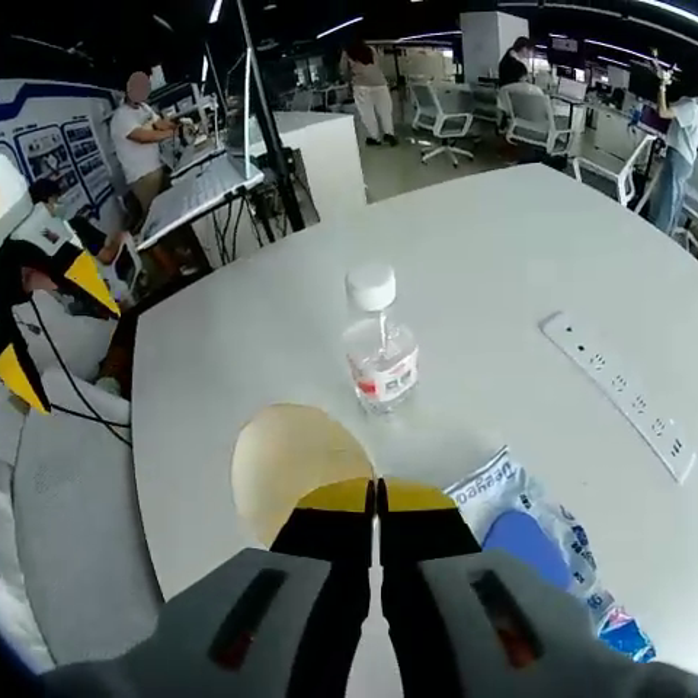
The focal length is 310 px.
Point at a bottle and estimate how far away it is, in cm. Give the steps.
Location: (380, 348)
Endpoints: (345, 347), (408, 329)
Span in pixels = sqrt((408 - 345)^2 + (347 - 329)^2) = 66 px
Physical span: about 5.1 cm
Depth = focal length * physical span / span in pixels = 310 * 5.1 / 66 = 24.0 cm
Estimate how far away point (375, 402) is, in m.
0.27
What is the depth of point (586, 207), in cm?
57.4
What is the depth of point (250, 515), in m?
0.11
